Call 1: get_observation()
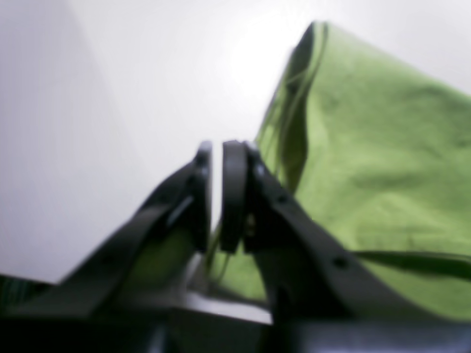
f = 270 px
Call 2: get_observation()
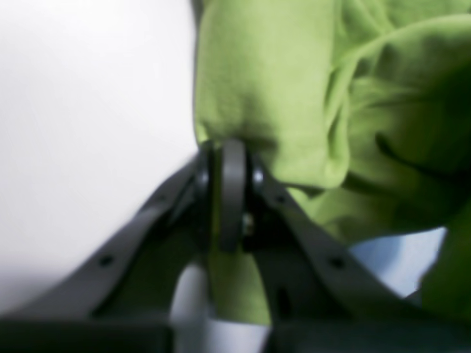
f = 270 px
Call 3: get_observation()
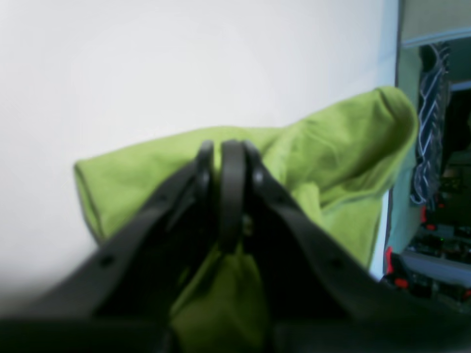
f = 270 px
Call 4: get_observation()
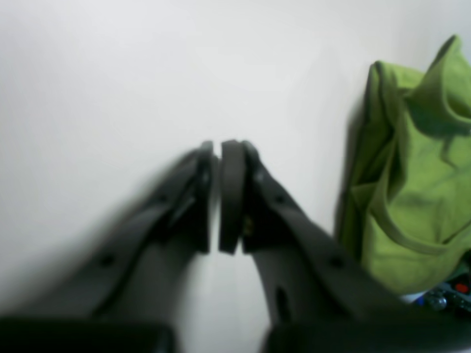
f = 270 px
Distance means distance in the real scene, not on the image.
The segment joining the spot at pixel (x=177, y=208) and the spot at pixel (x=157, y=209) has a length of 0.007 m.
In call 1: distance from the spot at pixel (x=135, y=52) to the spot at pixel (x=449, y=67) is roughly 0.203 m
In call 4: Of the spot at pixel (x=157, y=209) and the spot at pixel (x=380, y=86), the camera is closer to the spot at pixel (x=157, y=209).
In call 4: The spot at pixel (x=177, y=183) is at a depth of 0.092 m.
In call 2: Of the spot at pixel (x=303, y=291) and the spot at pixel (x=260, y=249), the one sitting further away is the spot at pixel (x=260, y=249).
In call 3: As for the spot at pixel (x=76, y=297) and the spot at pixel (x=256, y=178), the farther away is the spot at pixel (x=256, y=178).
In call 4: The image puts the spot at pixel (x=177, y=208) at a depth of 0.083 m.
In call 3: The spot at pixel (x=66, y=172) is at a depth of 0.100 m.
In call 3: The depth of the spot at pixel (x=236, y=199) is 0.095 m.
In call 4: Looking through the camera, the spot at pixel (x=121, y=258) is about 0.062 m away.
